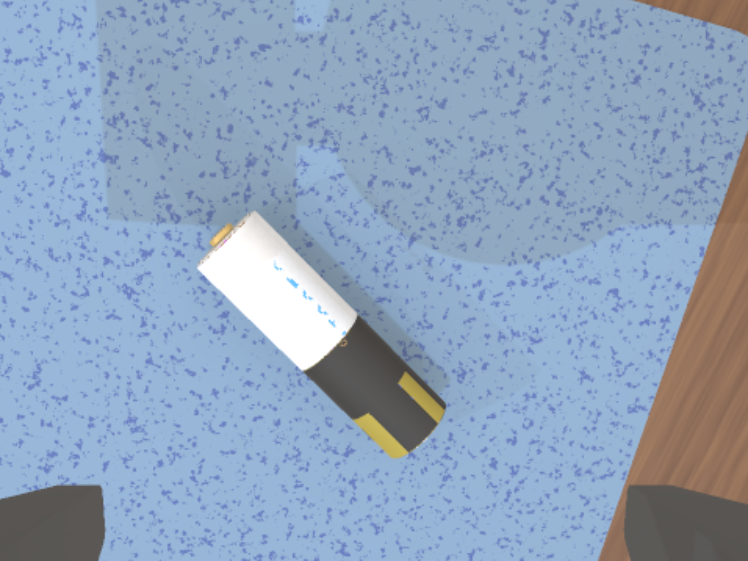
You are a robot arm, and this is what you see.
**Question:** Work out how the tool tip must move in its own frame to touch the point at 473,292. Reply in plain English.
**Answer:** 20 millimeters to the right, 6 millimeters up and 73 millimeters forward, gripper frame.

**Question:** What's the approach distance from the fingertips to the battery? Tell me briefly.
**Answer:** 58 millimeters in the pointing direction.

**Question:** how far to strafe and how far to raise or lower to aim at the battery
Tell me briefly.
**Answer:** Approximately 8 millimeters to the left and 2 millimeters up.

**Question:** How much approach distance remains between the fingertips and the point at 509,408? Tell me briefly.
**Answer:** 72 millimeters along the approach axis.

**Question:** Does the direction the gripper faces take it within 50 millimeters of the point at 509,408?
**Answer:** yes

